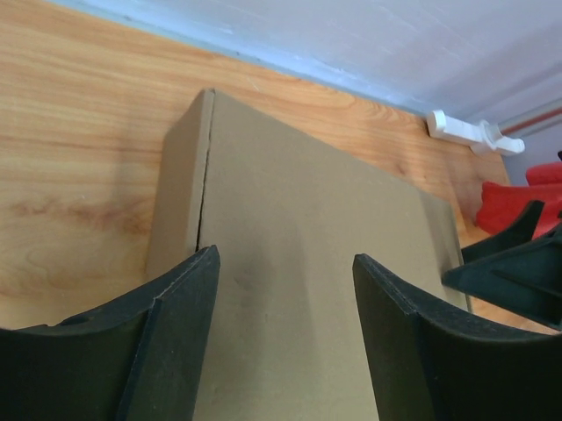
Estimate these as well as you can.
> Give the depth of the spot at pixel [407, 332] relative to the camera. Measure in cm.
Approximately 8.2 centimeters
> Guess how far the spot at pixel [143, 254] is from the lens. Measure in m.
Approximately 0.199 meters
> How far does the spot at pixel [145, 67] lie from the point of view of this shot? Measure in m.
Approximately 0.235 meters
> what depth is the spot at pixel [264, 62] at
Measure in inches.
Approximately 12.4 inches
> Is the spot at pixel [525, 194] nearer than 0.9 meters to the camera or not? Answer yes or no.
Yes
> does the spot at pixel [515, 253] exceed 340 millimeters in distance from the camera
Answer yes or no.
No
